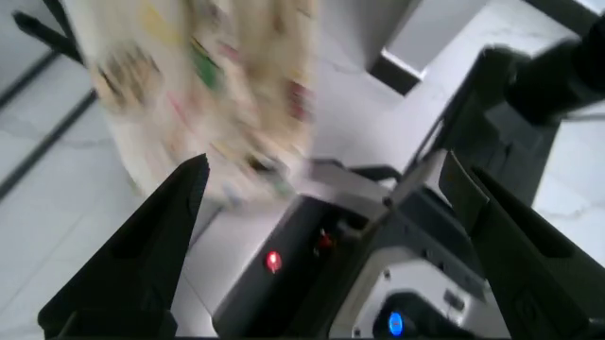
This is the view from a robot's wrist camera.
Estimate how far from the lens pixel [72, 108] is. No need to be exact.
Around 29 in.
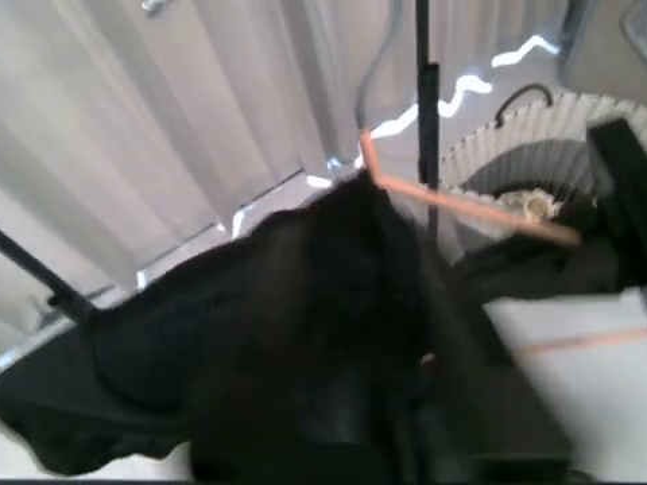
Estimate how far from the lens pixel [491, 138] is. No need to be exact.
Around 43 in.
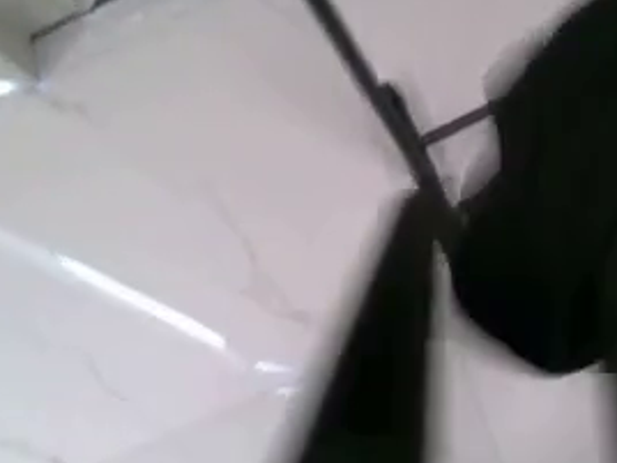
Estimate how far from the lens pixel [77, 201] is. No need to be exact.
Around 56 in.
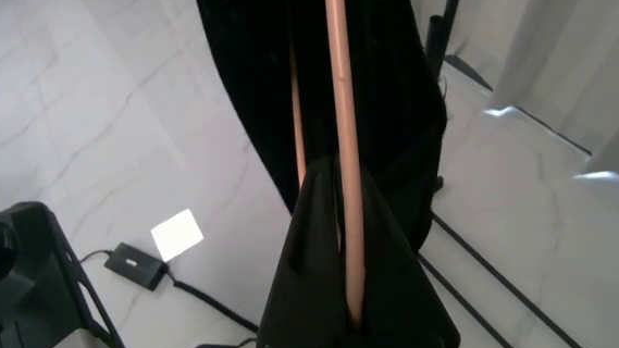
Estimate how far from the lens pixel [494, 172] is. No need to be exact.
Around 51 in.
